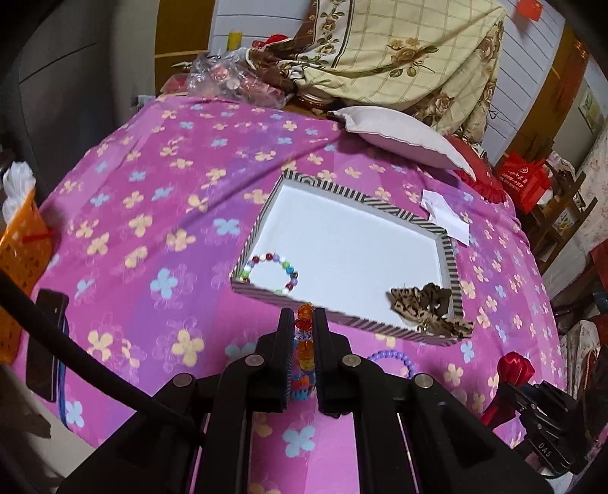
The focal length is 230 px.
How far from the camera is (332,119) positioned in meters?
0.72

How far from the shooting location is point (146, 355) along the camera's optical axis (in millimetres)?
206

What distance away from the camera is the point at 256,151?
0.47m

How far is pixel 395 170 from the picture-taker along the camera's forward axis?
1.845 ft

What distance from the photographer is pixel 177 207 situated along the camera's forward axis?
0.32m

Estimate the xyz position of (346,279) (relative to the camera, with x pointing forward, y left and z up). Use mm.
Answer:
(326, -59, -35)

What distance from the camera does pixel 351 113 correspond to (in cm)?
56.0

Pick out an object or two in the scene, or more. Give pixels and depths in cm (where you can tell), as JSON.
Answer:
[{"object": "orange basket", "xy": [18, 266]}, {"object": "multicoloured bead bracelet", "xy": [275, 271]}, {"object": "leopard-print scrunchie", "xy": [425, 303], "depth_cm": 31.0}, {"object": "white paper", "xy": [444, 216], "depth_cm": 46.1}, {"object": "lilac bead bracelet", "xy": [391, 358]}, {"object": "striped box", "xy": [262, 222], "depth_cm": 33.5}]

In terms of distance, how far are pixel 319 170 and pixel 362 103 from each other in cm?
48.5

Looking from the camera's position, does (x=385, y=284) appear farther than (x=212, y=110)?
No

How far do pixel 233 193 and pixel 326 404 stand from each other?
0.36m

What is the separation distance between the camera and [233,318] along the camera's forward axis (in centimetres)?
26.1

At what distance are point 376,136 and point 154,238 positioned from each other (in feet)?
1.66

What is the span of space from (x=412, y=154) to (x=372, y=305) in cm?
46.6

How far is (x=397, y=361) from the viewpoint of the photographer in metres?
0.27

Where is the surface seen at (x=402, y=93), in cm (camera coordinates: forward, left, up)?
(68.7, -37.9, 62.6)

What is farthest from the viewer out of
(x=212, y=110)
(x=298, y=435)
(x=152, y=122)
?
(x=212, y=110)

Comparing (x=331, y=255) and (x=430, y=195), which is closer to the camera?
(x=331, y=255)
